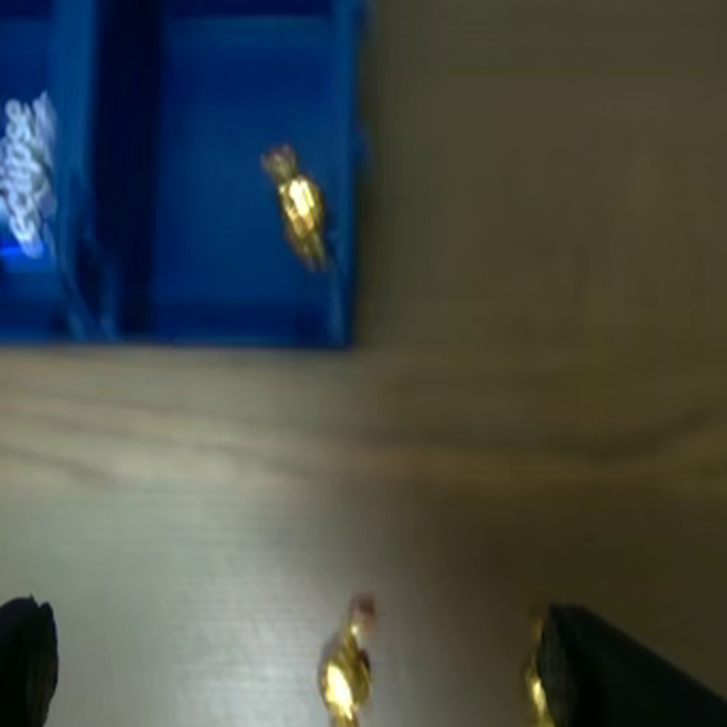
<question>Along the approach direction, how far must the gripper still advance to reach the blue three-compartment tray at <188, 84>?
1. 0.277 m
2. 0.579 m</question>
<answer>1. 0.277 m</answer>
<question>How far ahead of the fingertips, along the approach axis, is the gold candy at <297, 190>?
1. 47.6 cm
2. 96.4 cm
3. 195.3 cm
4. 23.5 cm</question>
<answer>4. 23.5 cm</answer>
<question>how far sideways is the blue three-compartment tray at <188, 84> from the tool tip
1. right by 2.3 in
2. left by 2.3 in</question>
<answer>2. left by 2.3 in</answer>
